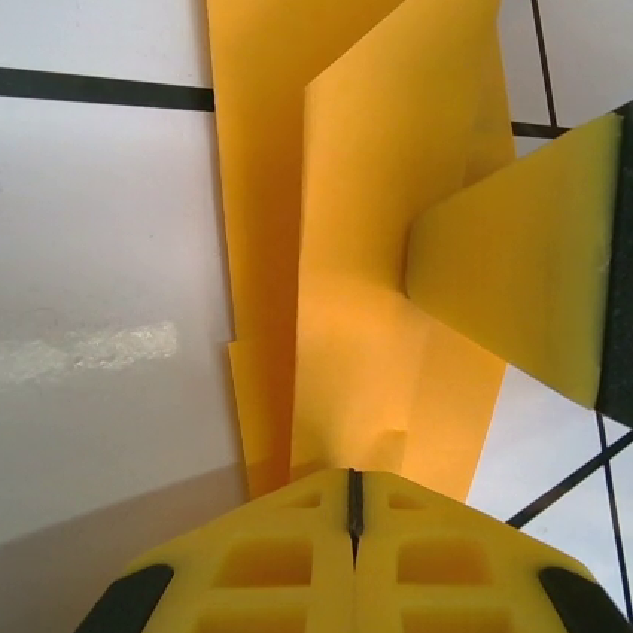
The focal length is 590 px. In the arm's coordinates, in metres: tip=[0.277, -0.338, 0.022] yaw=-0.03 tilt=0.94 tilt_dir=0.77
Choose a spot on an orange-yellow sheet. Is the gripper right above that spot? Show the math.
Orange-yellow sheet: pixel (358, 6)
Where the gripper would land: (301, 489)
Gap right in the picture ≈ 0.011 m
Gap up in the picture ≈ 0.097 m
Picture right, in the arm's axes = (cos(yaw), sin(yaw)) = (cos(-0.03), sin(-0.03)) = (1.000, -0.030)
Picture up, in the arm's axes = (-sin(yaw), cos(yaw)) = (0.030, 1.000)
Move = gap right × picture right + gap up × picture up = 0.011 × (1.000, -0.030) + 0.097 × (0.030, 1.000) = (0.014, 0.097) m
New position = tip + move = (0.277, -0.338) + (0.014, 0.097) = (0.291, -0.241) m
Distance to move = √(0.014² + 0.097²) = 0.098 m
Lined up (within 0.02 m)? 0.098 ≥ 0.02, so no
